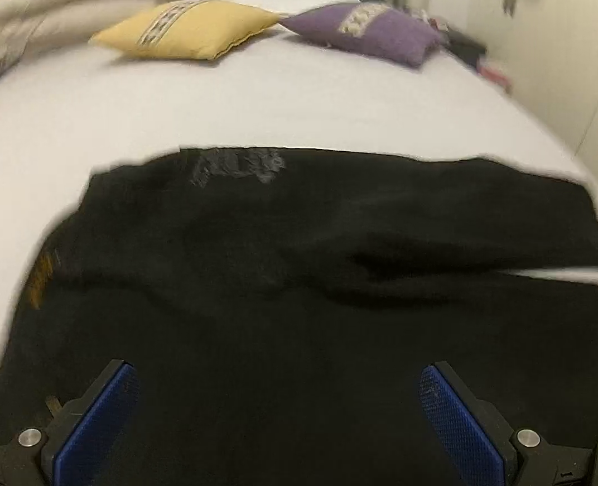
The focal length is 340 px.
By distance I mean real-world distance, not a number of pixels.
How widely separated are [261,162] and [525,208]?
315mm

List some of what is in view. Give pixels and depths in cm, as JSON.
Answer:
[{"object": "black pants", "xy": [288, 298], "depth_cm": 24.3}]

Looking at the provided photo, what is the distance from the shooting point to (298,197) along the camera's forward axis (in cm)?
33.3

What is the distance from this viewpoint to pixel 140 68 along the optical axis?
675mm

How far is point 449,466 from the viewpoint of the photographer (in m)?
0.16

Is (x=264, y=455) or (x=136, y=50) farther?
(x=136, y=50)

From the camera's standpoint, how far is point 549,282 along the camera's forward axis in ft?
0.90

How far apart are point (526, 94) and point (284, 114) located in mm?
1799

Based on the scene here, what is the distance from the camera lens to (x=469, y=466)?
0.07 meters

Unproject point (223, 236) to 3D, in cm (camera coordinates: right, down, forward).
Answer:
(-6.3, -0.6, 28.6)

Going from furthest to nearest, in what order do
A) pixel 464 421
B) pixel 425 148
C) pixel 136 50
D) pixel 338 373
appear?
pixel 136 50, pixel 425 148, pixel 338 373, pixel 464 421

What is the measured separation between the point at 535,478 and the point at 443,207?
31.3 cm

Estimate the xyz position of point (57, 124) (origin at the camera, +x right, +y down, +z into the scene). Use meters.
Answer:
(-0.445, -0.232, 0.502)

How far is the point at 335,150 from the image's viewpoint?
406 mm

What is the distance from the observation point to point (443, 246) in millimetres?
275

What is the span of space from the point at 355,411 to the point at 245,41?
36.71 inches

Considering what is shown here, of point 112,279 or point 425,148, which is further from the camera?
point 425,148

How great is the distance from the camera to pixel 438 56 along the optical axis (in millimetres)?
914
